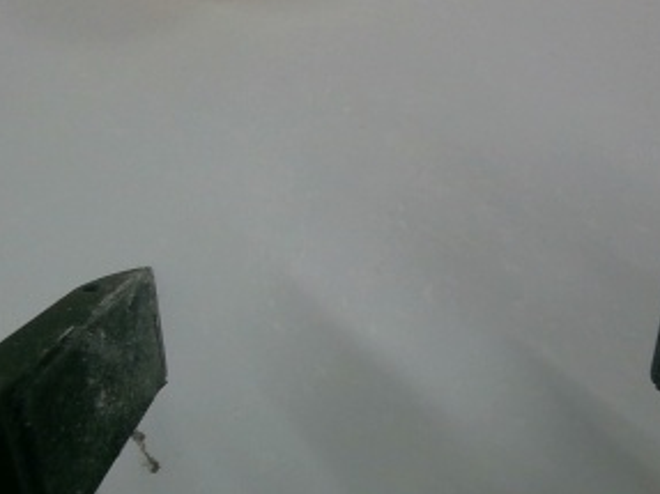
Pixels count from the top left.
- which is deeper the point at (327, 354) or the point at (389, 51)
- The point at (389, 51) is the farther one.
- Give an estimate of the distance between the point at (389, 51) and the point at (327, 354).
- Best guess: 12.2 cm.
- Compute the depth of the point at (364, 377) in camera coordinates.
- Depth: 12.3 cm.
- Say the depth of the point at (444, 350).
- It's about 12.3 cm away.
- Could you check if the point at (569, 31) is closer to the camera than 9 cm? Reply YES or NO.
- NO
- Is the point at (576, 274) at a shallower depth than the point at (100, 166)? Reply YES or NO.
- YES
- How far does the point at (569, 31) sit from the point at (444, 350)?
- 13.5 cm or so.
